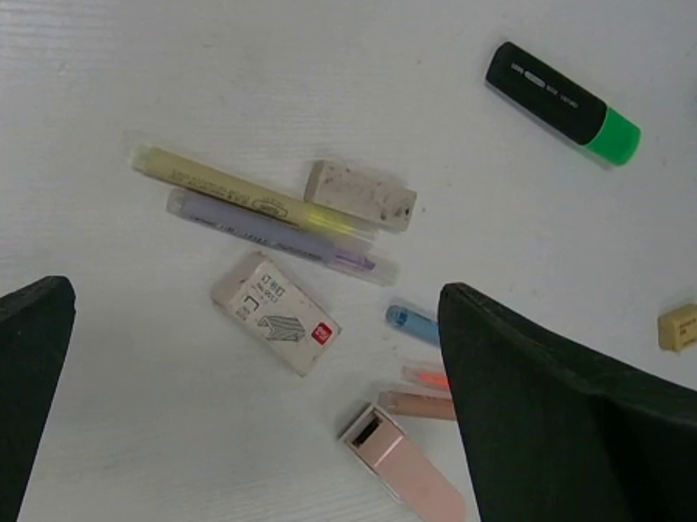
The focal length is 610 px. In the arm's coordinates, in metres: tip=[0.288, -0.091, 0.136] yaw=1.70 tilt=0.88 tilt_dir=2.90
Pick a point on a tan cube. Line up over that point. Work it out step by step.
Tan cube: at (685, 326)
Spot straight below the gripper: (148, 242)
Offset right in the picture ≈ 0.339 m
Offset up in the picture ≈ -0.066 m
Picture right, in the arm's axes = (cos(yaw), sin(yaw)) = (cos(1.70), sin(1.70)) = (-0.129, 0.992)
Picture up, in the arm's axes = (-sin(yaw), cos(yaw)) = (-0.992, -0.129)
Move = offset right · picture right + offset up · picture up = 0.339 · (-0.129, 0.992) + (-0.066) · (-0.992, -0.129) = (0.022, 0.345) m
Goal = tip + move = (0.288, -0.091) + (0.022, 0.345) = (0.310, 0.254) m
Length of the move = √(0.022² + 0.345²) = 0.346 m
Lined up before the move (within 0.02 m)? 0.346 ≥ 0.02, so no
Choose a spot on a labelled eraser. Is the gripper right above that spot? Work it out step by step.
Labelled eraser: at (370, 197)
Spot straight below the gripper: (148, 242)
Offset right in the picture ≈ 0.103 m
Offset up in the picture ≈ 0.019 m
Picture right, in the arm's axes = (cos(yaw), sin(yaw)) = (cos(1.70), sin(1.70)) = (-0.129, 0.992)
Picture up, in the arm's axes = (-sin(yaw), cos(yaw)) = (-0.992, -0.129)
Move = offset right · picture right + offset up · picture up = 0.103 · (-0.129, 0.992) + 0.019 · (-0.992, -0.129) = (-0.032, 0.100) m
Goal = tip + move = (0.288, -0.091) + (-0.032, 0.100) = (0.256, 0.009) m
Length of the move = √((-0.032)² + 0.100²) = 0.105 m
Lined up (within 0.02 m)? 0.105 ≥ 0.02, so no
